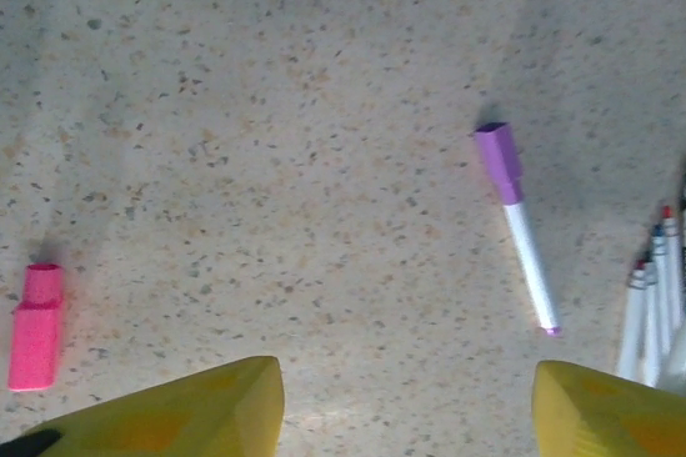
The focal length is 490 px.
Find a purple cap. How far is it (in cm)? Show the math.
Pixel: (495, 141)
Edge pixels: (490, 124), (512, 203)
Span in the image = sqrt((512 - 490)^2 + (203 - 124)^2) = 82 px
Real span ≈ 3.5 cm
Distance = focal length * real span / span in the image = 490 * 3.5 / 82 = 20.9 cm
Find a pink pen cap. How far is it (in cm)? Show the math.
Pixel: (38, 316)
Edge pixels: (31, 390), (43, 263)
Span in the image = sqrt((43 - 31)^2 + (390 - 263)^2) = 128 px
Real span ≈ 3.7 cm
Distance = focal length * real span / span in the image = 490 * 3.7 / 128 = 14.2 cm
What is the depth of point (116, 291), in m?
0.16
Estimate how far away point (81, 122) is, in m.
0.14
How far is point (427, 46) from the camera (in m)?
0.19
